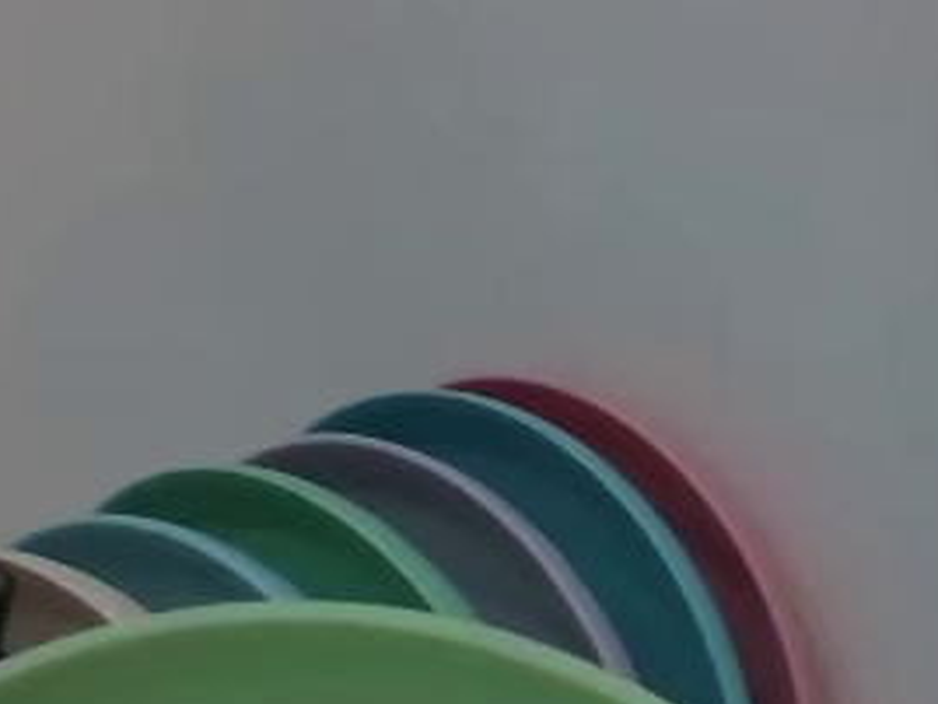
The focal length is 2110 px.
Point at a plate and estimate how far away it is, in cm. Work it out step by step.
Pixel: (610, 534)
Opposite edges: (389, 392), (733, 657)
Apparent span = sqrt((733 - 389)**2 + (657 - 392)**2) = 434 px
Real span ~ 11.8 cm
Distance from the camera = focal length * real span / apparent span = 2110 * 11.8 / 434 = 57.4 cm
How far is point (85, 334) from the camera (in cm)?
69.1
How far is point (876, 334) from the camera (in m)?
0.526
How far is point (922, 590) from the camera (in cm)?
54.4
